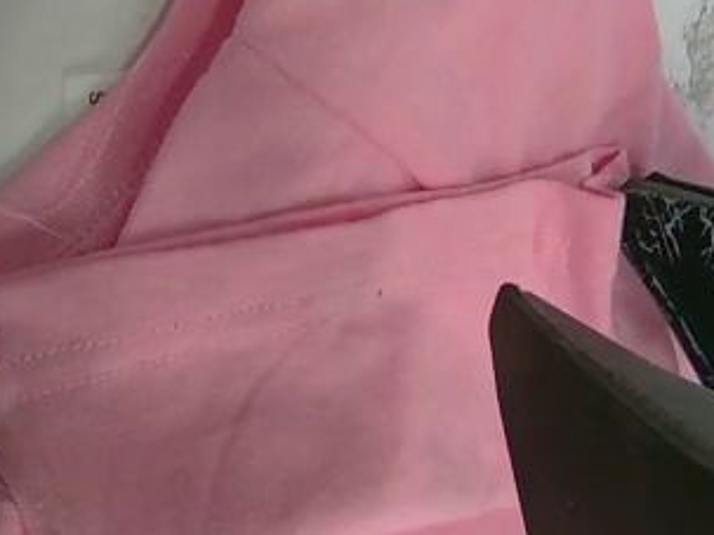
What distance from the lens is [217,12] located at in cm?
16.8

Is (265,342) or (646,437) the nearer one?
(646,437)

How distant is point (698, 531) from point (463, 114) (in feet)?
0.414

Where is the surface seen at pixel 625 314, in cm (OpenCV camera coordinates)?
(7.0, 1.2, 25.4)

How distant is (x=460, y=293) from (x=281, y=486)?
6.4 centimetres

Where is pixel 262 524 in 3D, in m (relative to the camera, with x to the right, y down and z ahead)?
(-0.018, 0.049, 0.178)

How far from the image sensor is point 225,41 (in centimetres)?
16.4

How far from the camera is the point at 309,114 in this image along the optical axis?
176 millimetres

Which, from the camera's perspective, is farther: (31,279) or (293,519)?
(293,519)

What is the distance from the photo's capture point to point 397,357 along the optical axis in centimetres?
20.7

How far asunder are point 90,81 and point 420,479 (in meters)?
0.112

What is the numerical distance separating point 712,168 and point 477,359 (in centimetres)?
12.0

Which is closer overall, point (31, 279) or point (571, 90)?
point (31, 279)

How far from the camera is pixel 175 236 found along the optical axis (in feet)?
0.547

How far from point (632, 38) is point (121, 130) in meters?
0.139

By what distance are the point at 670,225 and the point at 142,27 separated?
137 millimetres

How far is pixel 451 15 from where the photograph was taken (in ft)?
0.623

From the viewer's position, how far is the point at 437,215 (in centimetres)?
20.3

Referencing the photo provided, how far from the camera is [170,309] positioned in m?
0.166

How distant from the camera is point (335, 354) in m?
0.196

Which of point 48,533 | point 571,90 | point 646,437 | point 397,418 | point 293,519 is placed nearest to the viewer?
point 646,437

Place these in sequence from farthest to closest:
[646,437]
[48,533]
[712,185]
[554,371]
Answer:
[712,185] > [48,533] > [554,371] > [646,437]

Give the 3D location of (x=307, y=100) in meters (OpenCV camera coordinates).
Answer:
(-0.010, -0.032, 0.175)
